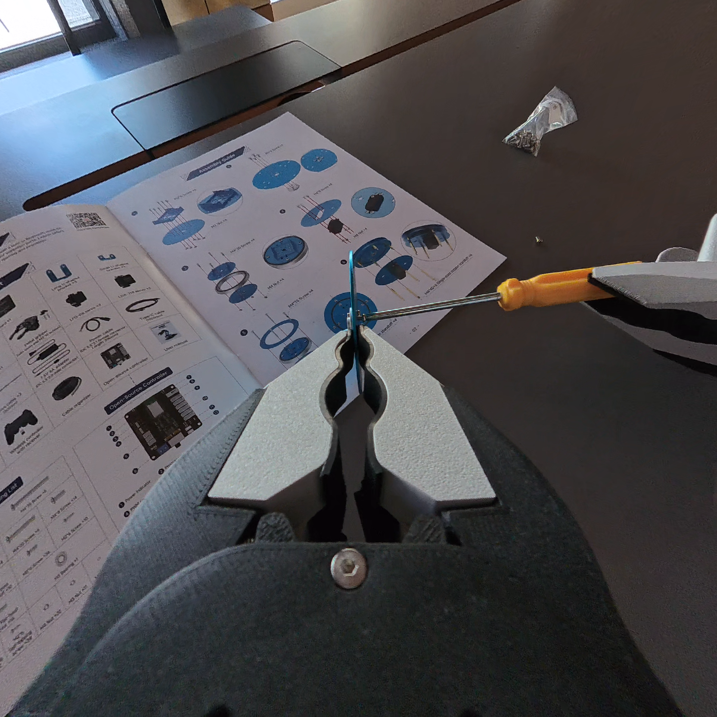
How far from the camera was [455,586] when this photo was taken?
4.8cm

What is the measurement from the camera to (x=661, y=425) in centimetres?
19.0

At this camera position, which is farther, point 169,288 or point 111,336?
point 169,288

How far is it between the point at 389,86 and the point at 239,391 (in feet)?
1.295

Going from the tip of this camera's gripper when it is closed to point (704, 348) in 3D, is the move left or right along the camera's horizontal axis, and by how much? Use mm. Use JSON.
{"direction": "right", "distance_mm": 181}

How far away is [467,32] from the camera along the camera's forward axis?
410 mm

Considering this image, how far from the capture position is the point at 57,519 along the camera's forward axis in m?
0.158

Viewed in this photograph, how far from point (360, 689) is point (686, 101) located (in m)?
0.581

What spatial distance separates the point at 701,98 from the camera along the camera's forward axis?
1.123 ft

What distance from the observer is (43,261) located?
220 millimetres

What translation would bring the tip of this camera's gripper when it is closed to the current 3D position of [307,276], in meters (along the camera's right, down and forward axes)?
(-0.040, -0.051, 0.085)

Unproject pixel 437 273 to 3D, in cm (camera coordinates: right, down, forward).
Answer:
(6.3, -6.8, 24.0)

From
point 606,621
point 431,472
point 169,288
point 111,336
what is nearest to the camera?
point 606,621

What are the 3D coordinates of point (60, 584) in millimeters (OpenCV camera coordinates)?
(-146, 111, 147)

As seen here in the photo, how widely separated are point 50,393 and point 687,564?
0.371 m

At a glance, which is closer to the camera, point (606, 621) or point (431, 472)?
point (606, 621)

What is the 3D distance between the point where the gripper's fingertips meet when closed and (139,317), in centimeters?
16.2

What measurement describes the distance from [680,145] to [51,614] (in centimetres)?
60.6

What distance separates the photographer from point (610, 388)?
0.200 metres

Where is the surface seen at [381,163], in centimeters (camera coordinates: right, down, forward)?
(2.3, -19.3, 29.7)

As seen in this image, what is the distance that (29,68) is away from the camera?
2.032 meters

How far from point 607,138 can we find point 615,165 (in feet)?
0.144

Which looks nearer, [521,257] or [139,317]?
[139,317]

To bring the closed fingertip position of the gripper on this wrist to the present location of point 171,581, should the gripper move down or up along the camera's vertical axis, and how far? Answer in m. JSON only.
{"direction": "down", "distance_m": 0.051}

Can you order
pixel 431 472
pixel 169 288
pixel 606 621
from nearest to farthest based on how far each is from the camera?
pixel 606 621 < pixel 431 472 < pixel 169 288

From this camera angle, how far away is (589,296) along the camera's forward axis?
15.2 cm

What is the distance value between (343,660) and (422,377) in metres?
0.073
